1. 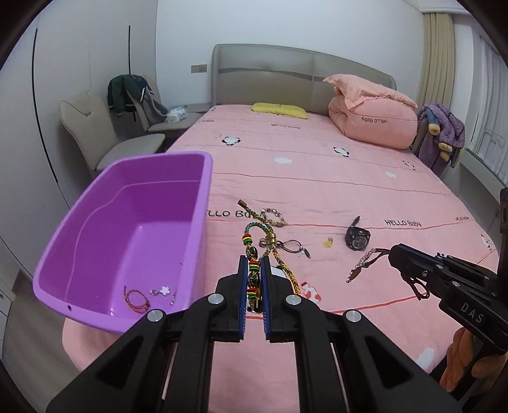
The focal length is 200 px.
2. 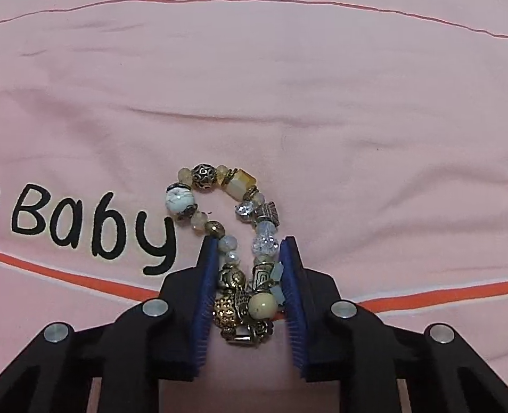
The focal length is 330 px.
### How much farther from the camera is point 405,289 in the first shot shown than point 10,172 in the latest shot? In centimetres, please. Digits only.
20.3

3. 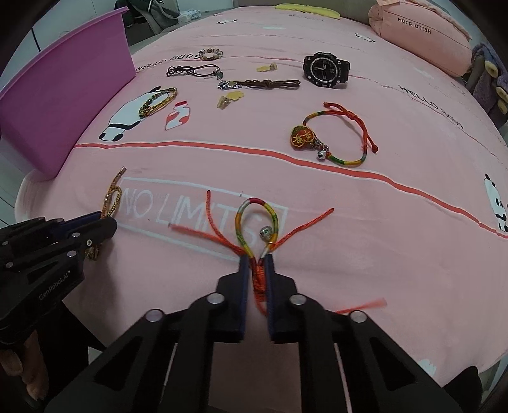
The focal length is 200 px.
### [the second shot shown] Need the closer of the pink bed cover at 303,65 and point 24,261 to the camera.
point 24,261

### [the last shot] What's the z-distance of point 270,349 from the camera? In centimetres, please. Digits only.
9.5

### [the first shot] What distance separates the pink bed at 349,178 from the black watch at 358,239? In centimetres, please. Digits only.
37.8

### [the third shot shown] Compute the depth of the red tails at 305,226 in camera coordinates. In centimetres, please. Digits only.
12.4

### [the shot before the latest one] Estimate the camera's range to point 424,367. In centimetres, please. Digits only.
6.4

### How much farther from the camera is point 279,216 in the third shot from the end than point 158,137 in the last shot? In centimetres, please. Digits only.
35.0

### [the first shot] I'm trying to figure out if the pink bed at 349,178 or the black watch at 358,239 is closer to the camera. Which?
black watch

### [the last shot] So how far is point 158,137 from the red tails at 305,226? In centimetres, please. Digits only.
16.4

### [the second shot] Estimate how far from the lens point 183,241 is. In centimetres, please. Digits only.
11.8

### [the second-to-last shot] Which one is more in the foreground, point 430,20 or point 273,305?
point 273,305

